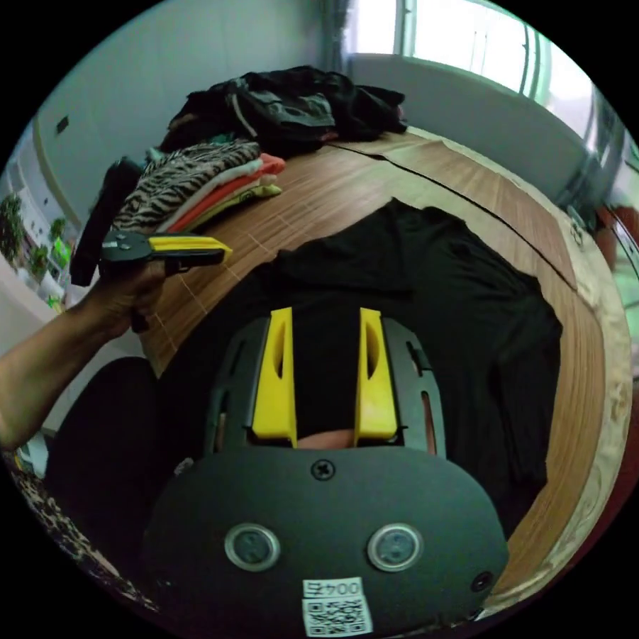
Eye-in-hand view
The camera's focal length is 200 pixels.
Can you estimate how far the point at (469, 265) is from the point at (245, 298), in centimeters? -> About 38.7 cm.
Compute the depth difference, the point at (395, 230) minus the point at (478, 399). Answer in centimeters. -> About 13.8 cm.
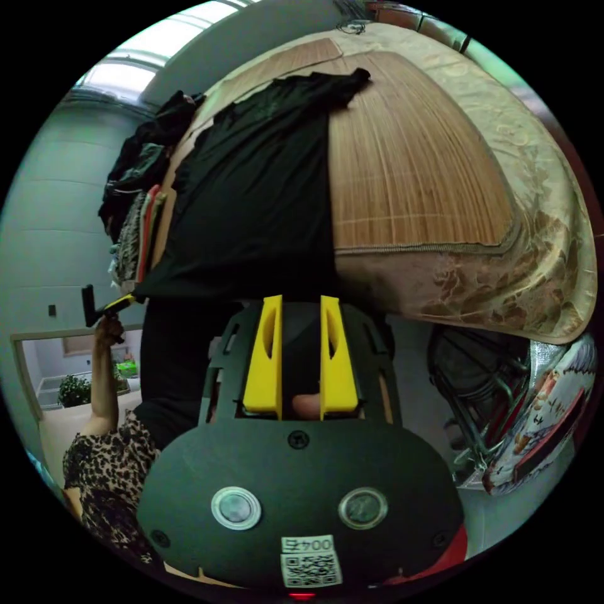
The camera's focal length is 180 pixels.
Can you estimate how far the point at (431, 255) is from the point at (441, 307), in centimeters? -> About 10.4 cm.
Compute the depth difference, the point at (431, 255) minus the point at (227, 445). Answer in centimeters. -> About 13.3 cm.
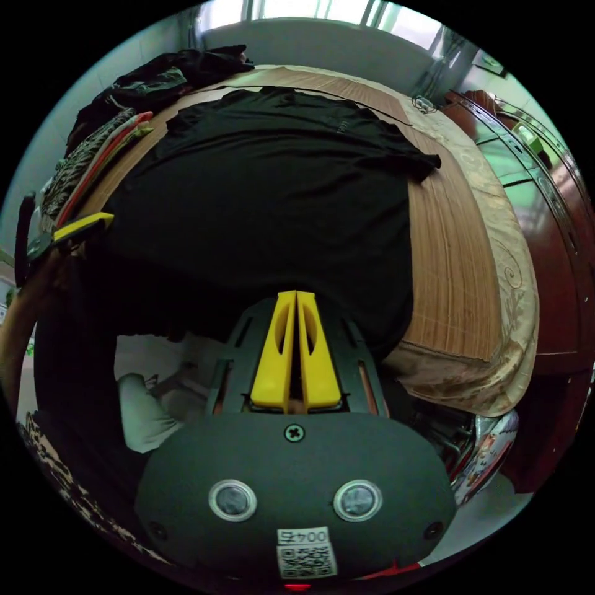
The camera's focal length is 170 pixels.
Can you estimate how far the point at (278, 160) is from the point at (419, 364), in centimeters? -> About 37.2 cm.
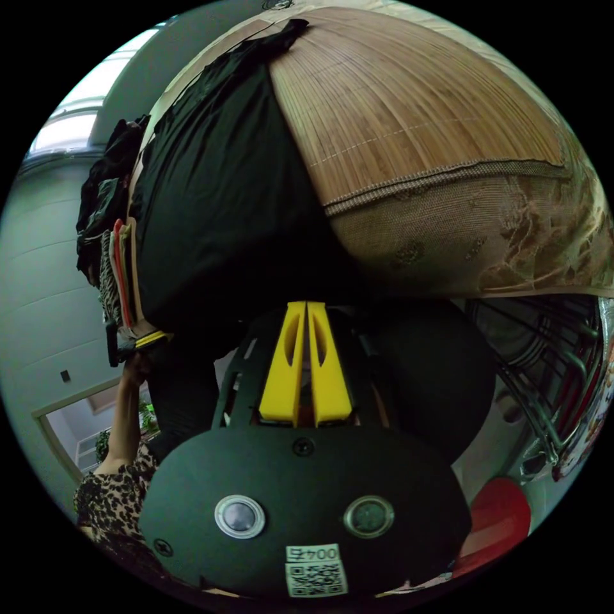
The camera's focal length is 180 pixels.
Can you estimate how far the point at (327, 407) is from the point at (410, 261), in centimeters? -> About 13.5 cm.
